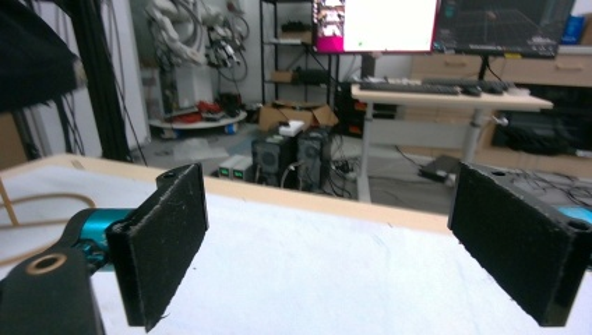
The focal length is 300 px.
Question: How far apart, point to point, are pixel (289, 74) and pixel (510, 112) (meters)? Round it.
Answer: Approximately 1.91 meters

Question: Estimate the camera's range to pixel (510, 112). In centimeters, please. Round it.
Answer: Approximately 214 centimeters

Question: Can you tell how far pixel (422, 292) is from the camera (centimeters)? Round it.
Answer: Approximately 28 centimeters

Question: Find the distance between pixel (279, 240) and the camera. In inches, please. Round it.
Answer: Approximately 14 inches

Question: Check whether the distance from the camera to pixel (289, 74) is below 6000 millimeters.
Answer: Yes

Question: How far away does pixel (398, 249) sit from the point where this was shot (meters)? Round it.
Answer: Approximately 0.34 meters

